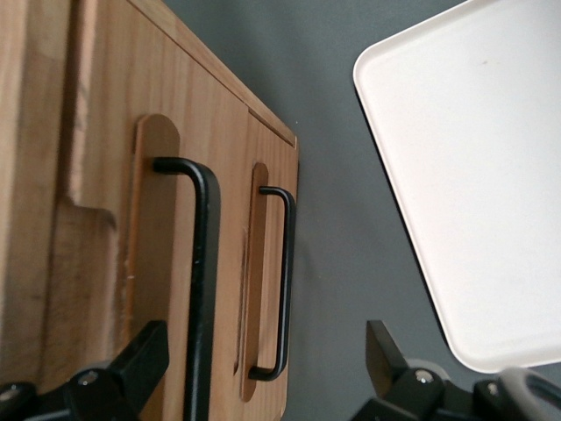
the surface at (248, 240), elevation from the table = 0.149 metres
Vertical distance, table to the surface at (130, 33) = 0.299 metres
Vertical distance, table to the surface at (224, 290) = 0.190 metres
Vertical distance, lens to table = 0.416 metres
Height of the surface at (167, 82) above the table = 0.271 metres
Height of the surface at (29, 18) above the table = 0.338 metres
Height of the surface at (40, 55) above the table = 0.334 metres
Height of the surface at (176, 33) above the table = 0.264 metres
